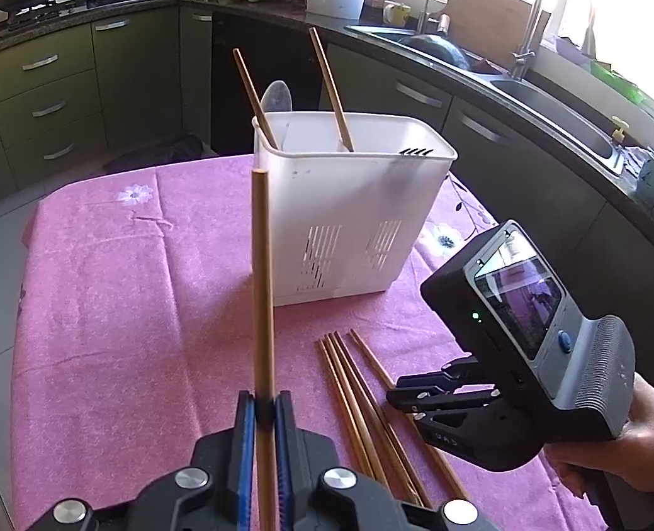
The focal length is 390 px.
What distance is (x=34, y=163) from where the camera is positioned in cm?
130.0

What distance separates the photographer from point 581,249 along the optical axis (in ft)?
2.325

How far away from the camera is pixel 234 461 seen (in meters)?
0.082

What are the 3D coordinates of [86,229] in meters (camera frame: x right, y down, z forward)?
(-0.260, -0.046, 0.366)

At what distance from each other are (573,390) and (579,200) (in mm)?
694

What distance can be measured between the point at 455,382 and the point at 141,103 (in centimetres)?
179.6

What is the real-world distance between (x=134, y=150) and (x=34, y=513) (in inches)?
72.98

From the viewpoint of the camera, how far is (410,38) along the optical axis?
101.4 centimetres

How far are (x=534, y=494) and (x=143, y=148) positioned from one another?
1.989 metres

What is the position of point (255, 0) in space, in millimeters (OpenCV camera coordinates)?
(-220, -1035, 1226)

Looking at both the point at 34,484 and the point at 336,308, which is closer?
the point at 34,484

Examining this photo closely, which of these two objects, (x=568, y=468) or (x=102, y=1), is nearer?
(x=568, y=468)

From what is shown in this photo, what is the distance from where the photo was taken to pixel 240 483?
7.5cm

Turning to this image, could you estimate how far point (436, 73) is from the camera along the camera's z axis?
2.619 ft

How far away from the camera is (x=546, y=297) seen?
18.8 centimetres

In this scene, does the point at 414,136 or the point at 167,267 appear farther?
the point at 167,267

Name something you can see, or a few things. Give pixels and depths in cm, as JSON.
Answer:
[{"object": "bin", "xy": [347, 211], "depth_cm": 27.7}]

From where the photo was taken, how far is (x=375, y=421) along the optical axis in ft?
0.922
